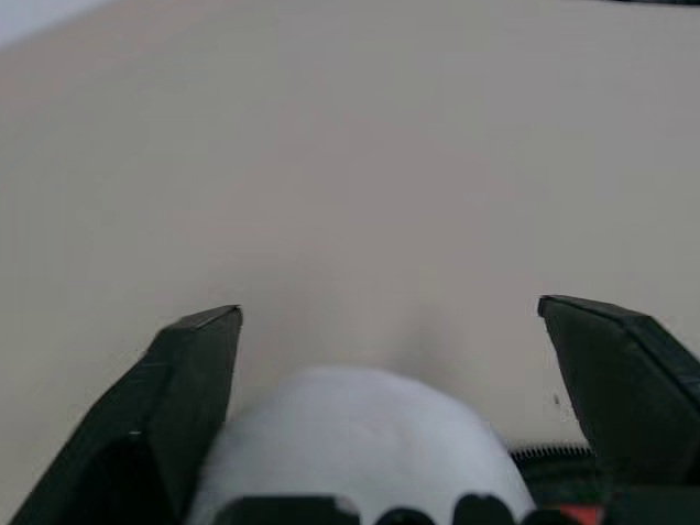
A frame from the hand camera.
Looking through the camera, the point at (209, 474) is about 2.8 in away.
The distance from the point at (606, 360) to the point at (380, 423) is 1.7 in.
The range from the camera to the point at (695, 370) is 2.5 in.
